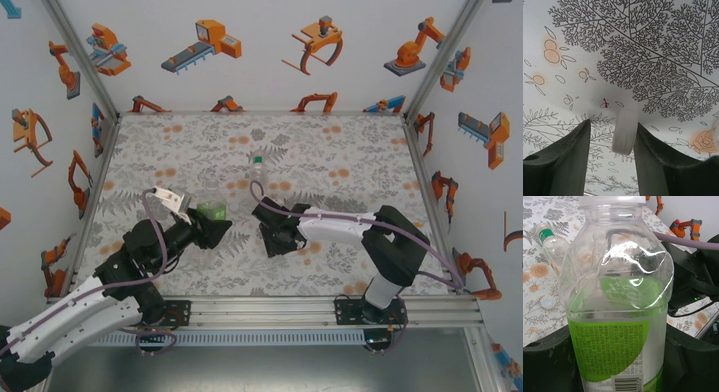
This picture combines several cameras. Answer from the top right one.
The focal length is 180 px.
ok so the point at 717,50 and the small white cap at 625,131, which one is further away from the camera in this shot The small white cap at 625,131 is further away.
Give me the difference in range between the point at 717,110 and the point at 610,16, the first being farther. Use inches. by 1.1 inches
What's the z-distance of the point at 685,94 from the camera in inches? Estimated at 5.1 inches.
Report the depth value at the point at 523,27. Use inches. The depth is 4.5 inches.
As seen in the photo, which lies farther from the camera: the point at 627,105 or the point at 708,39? Probably the point at 627,105.
